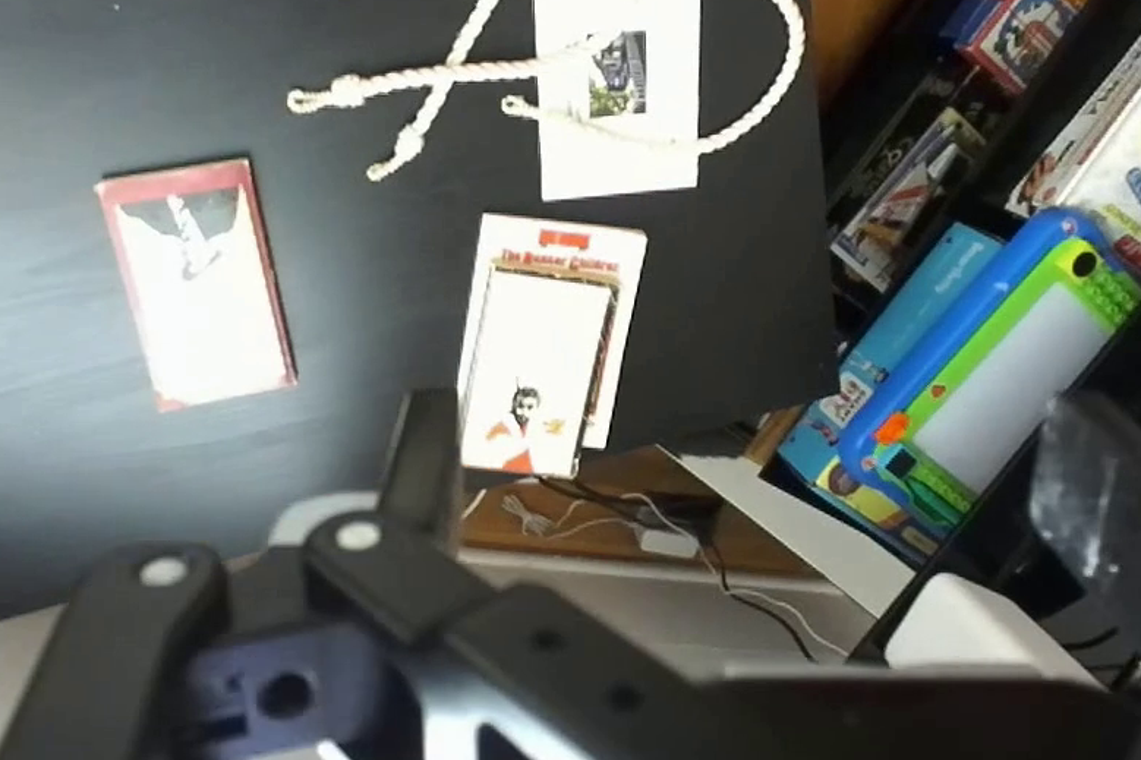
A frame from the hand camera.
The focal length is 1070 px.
Is the book seen at (182, 213) small enough across to fit a 7 cm opening? Yes or no?
No.

how long is the book seen at (182, 213)
[centimetres] Tell me briefly.
Roughly 18.5 cm at its longest.

Estimate depth: the book seen at (182, 213). [centimetres] Tell me briefly.
The camera is 80.2 cm from the book seen at (182, 213).

